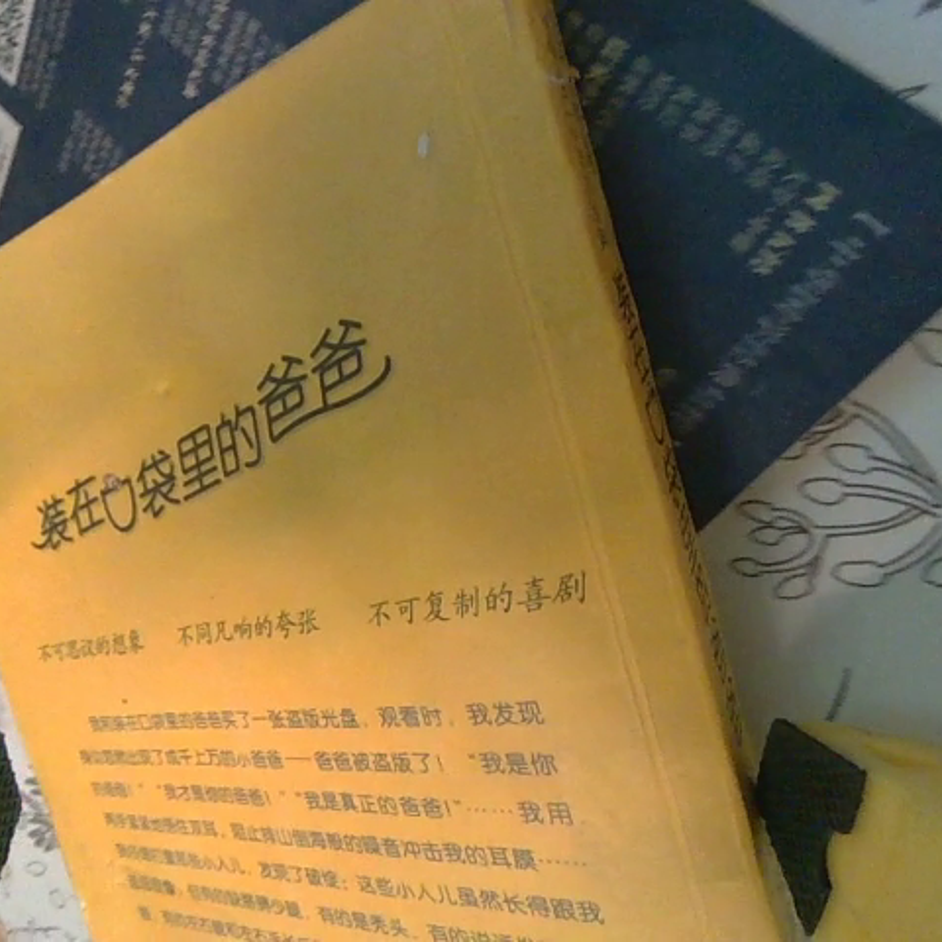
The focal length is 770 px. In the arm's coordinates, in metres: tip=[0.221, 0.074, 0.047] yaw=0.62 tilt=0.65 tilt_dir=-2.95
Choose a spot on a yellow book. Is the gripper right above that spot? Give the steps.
Yellow book: at (289, 436)
Where the gripper would land: (448, 710)
Offset right in the picture ≈ -0.025 m
Offset up in the picture ≈ 0.036 m
Picture right, in the arm's axes = (cos(yaw), sin(yaw)) = (cos(0.62), sin(0.62)) = (0.814, 0.581)
Picture up, in the arm's axes = (-sin(yaw), cos(yaw)) = (-0.581, 0.814)
Move = offset right * picture right + offset up * picture up = -0.025 * (0.814, 0.581) + 0.036 * (-0.581, 0.814) = (-0.041, 0.015) m
Target = tip + move = (0.221, 0.074) + (-0.041, 0.015) = (0.180, 0.089) m
Length of the move = sqrt((-0.041)^2 + 0.015^2) = 0.044 m
Lined up (within 0.02 m)? 0.044 >= 0.02, so no
